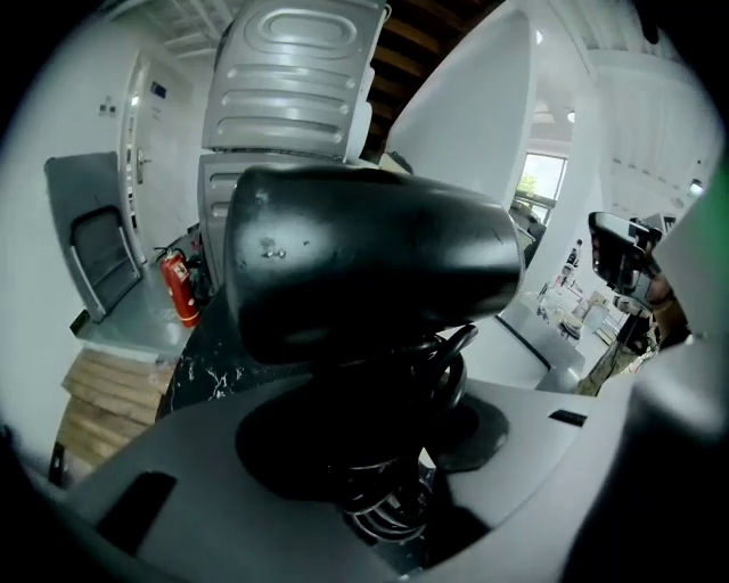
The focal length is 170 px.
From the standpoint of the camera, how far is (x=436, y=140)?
1093mm

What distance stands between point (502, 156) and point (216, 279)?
1.504m

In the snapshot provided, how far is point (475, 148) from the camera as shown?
80.1 cm

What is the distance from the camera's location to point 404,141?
1.504 m

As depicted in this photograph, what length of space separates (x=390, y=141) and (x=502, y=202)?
182.6cm

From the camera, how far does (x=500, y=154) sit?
66.2cm

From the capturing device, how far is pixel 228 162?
0.366 meters

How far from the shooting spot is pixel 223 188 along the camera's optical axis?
402 mm

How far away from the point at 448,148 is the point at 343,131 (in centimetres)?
105.4

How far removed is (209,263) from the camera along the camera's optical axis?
1.634ft

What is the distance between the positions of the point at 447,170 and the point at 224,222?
1378mm

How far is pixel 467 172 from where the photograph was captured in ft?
2.909

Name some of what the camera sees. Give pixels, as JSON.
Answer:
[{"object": "black hair dryer", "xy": [366, 269]}, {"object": "coiled black cord", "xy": [393, 502]}]

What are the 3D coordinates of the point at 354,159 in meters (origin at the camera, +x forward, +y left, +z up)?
(0.584, 0.043, 0.511)

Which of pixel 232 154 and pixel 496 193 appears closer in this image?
pixel 232 154

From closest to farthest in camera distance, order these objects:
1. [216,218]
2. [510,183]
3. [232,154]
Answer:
1. [232,154]
2. [216,218]
3. [510,183]

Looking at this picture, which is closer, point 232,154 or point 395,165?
point 232,154

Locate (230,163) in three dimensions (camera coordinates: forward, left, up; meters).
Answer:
(0.370, 0.410, 0.383)
